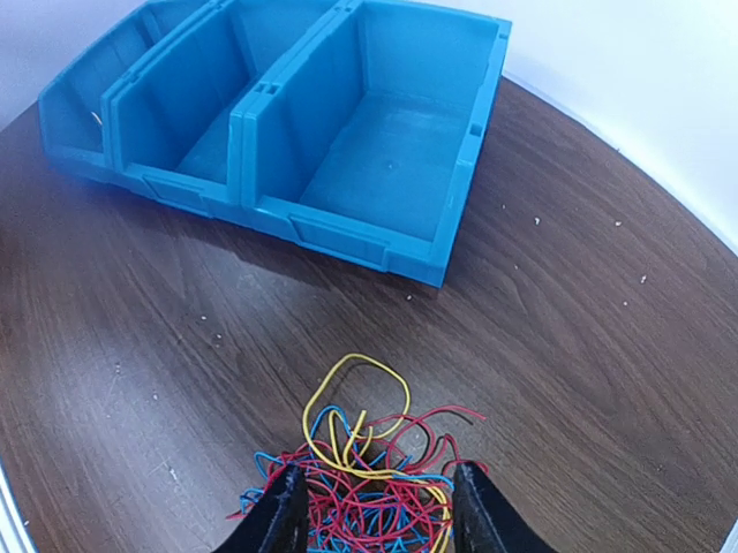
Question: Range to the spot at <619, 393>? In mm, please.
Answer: 250

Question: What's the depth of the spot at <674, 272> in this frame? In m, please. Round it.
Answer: 0.30

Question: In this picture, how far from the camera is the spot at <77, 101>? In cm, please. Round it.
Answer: 33

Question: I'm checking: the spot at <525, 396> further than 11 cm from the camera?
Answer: Yes

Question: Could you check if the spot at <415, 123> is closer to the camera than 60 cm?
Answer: Yes

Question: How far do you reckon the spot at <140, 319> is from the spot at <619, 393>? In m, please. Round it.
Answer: 0.39

